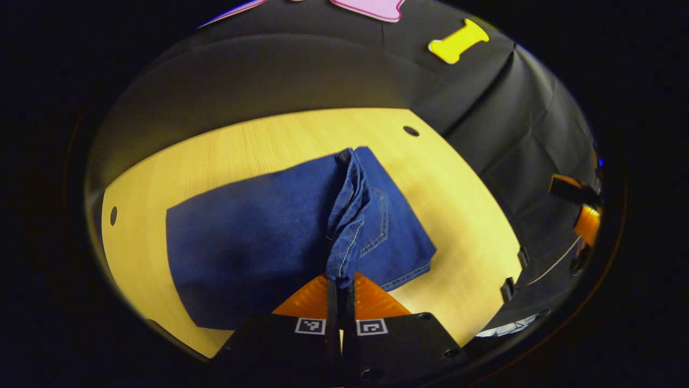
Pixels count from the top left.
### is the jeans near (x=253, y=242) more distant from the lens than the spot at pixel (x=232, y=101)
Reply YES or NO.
NO

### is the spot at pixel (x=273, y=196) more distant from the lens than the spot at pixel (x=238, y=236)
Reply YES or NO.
YES

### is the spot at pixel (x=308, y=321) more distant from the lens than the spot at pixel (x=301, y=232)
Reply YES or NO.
NO

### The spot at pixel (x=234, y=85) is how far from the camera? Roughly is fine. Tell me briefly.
Depth: 19 cm.

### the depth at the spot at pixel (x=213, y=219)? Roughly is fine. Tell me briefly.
17 cm.

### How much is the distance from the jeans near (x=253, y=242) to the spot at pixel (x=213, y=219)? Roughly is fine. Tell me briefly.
Looks like 7 cm.

